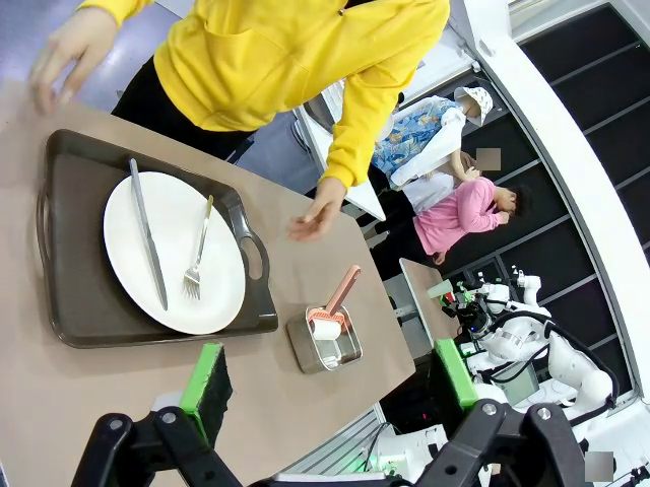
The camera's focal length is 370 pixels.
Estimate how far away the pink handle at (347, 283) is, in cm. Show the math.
True size ≈ 10.7 cm
Edge pixels: (329, 312), (359, 265)
Size in the image = sqrt((359 - 329)^2 + (312 - 265)^2) = 56 px
Depth = focal length * true size / size in the image = 370 * 10.7 / 56 = 70.7 cm
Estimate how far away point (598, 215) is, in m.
3.62
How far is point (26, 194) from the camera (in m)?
0.33
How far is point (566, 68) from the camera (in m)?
3.91
